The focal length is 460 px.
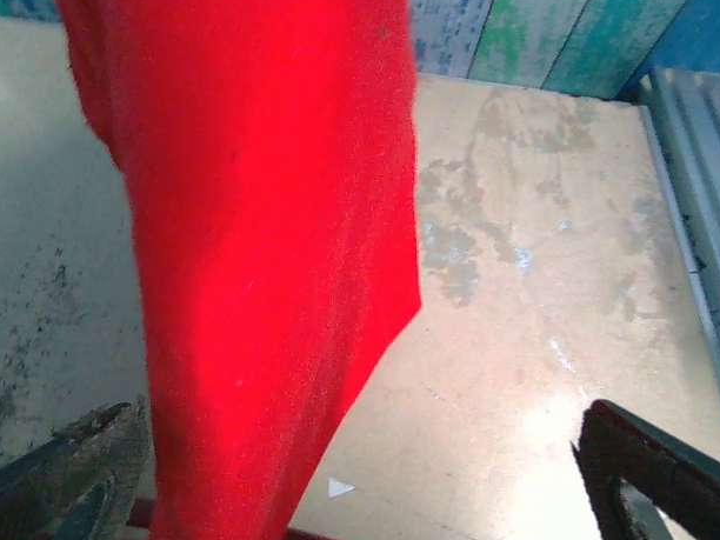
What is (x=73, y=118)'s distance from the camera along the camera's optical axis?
0.356 metres

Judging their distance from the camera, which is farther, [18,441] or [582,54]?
[582,54]

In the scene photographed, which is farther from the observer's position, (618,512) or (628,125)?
(628,125)

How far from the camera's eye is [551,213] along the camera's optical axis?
13.73 inches

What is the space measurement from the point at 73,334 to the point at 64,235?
0.245ft

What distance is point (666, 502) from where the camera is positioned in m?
0.068

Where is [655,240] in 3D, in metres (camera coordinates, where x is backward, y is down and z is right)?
(-0.344, -0.022, 0.223)

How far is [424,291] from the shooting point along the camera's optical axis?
30.7 centimetres

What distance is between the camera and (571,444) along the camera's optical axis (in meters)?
0.267

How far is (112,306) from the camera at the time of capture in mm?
284

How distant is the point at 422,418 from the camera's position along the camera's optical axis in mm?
267

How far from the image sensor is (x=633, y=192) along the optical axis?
14.42 inches

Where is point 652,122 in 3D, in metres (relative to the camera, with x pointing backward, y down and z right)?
(-0.433, -0.140, 0.278)

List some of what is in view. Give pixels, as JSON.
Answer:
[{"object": "red cloth", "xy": [262, 220]}]

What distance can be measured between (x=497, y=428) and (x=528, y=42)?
0.368 meters

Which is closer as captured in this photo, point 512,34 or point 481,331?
point 481,331

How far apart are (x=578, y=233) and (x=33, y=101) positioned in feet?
1.437

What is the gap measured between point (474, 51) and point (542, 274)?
0.858 feet
